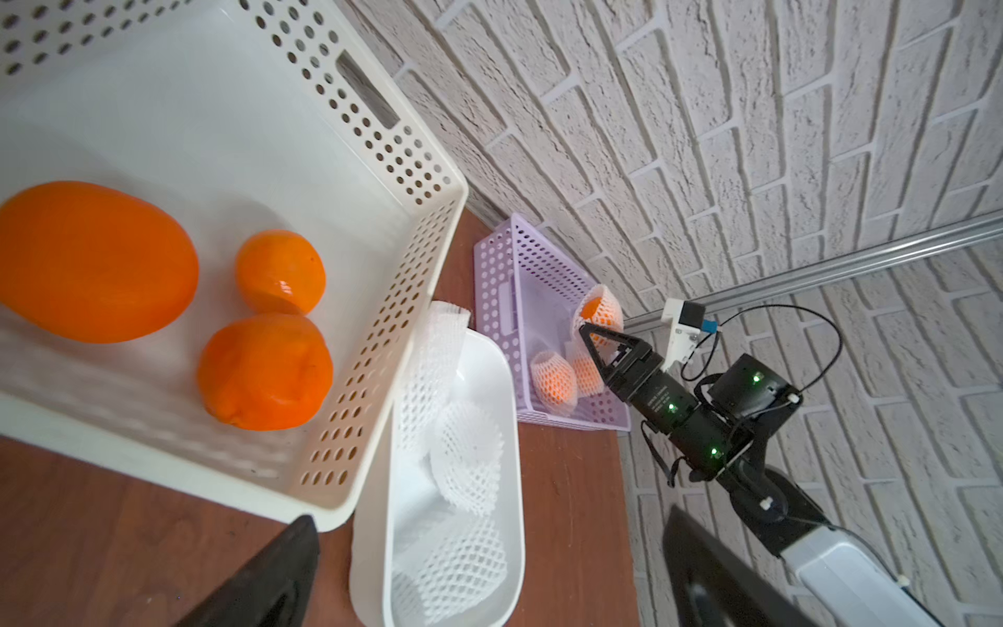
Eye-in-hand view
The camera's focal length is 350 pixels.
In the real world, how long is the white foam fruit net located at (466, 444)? 9.1 cm
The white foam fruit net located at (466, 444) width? 6.0 cm
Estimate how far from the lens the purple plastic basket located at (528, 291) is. 61.5 cm
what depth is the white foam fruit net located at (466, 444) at 29.9 cm
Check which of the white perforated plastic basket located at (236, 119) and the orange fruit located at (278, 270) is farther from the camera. the white perforated plastic basket
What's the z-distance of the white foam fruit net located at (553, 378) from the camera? 52.6 cm
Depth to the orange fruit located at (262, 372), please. 20.2 cm
